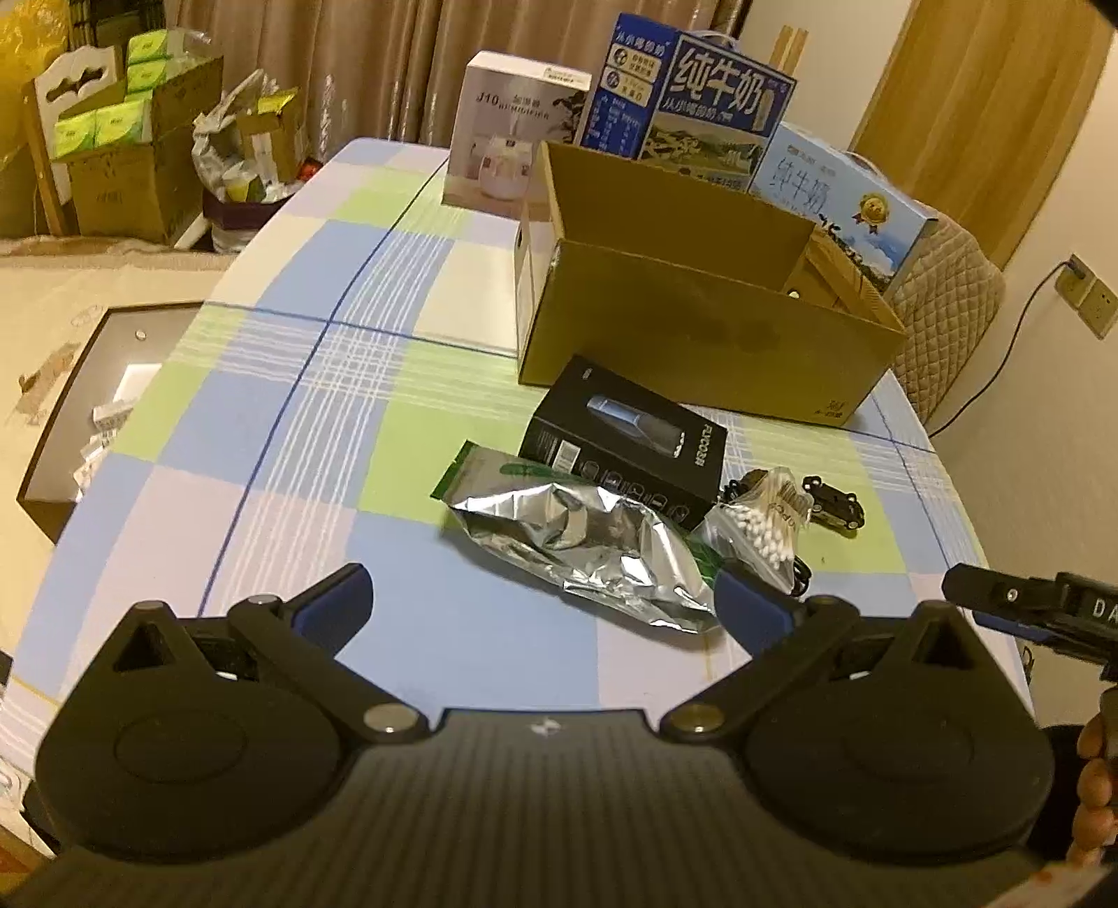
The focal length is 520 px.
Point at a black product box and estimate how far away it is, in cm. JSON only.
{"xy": [599, 427], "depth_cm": 33.0}
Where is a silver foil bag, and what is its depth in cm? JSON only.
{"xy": [595, 543], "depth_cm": 28.6}
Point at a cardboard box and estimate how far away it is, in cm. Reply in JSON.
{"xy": [681, 102], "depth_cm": 43.6}
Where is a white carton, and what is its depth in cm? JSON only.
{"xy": [514, 102], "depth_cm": 47.1}
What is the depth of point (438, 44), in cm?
114.9
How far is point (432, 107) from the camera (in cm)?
129.5
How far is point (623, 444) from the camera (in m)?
0.325
